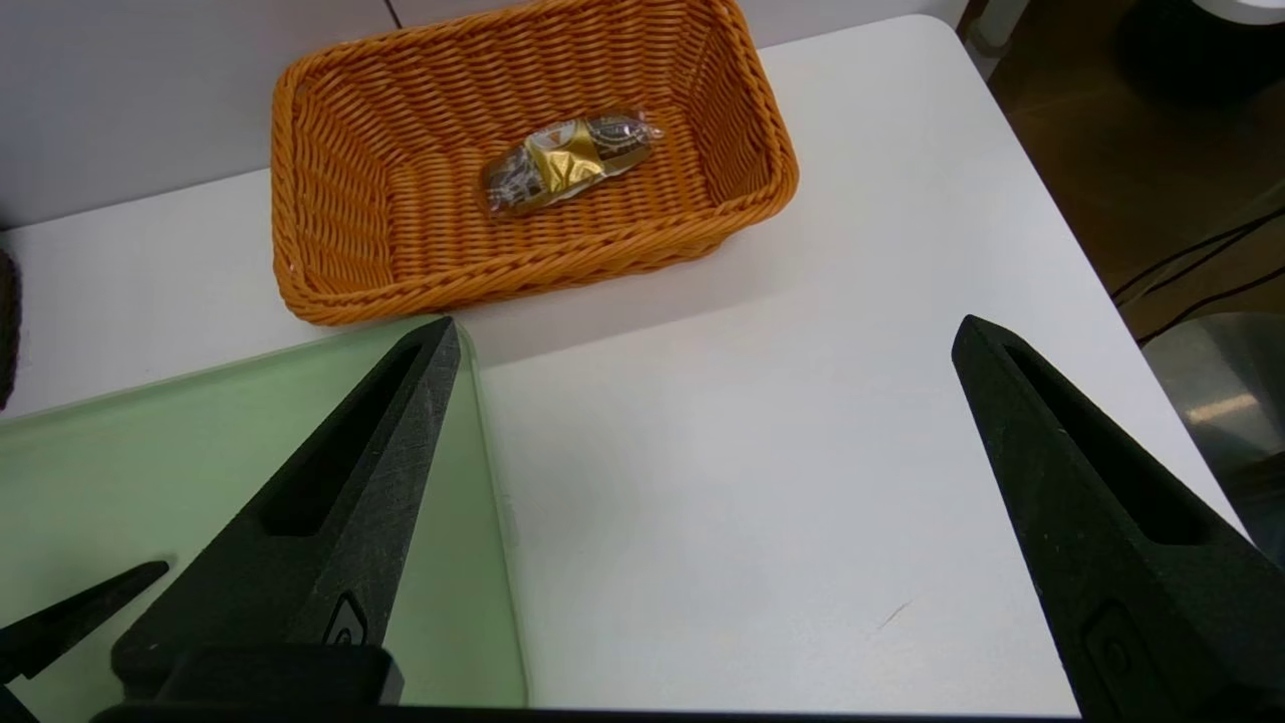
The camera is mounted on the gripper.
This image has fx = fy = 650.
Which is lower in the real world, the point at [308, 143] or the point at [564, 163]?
The point at [564, 163]
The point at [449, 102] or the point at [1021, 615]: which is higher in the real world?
The point at [449, 102]
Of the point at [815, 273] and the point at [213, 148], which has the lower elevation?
The point at [815, 273]
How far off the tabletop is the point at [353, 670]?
Approx. 32.9 centimeters
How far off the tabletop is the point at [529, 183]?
Approx. 3.7 centimeters
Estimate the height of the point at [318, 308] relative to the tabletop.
Approx. 8.3 centimeters
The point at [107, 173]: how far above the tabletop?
Approx. 3.2 centimeters
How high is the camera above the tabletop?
Approx. 38.9 centimeters
